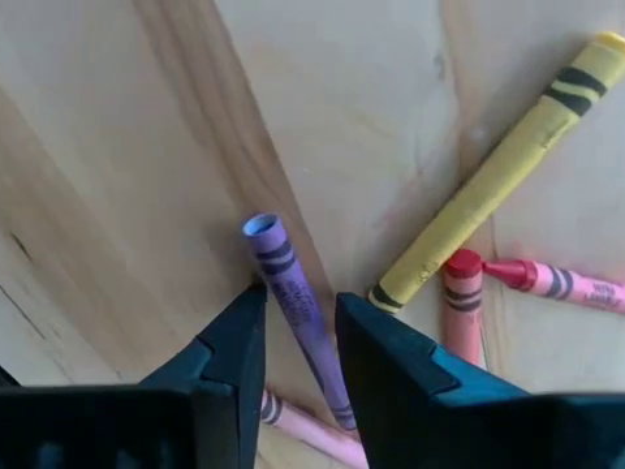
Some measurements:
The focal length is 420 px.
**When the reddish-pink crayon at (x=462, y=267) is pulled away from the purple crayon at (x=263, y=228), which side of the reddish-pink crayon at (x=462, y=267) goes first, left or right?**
Right.

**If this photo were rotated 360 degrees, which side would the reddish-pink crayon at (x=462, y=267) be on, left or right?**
Right.

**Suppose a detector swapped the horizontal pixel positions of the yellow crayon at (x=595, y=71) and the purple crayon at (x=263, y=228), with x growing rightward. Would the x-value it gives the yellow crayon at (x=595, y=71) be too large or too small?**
Too small.

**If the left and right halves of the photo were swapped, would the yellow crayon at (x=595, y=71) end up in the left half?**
Yes.

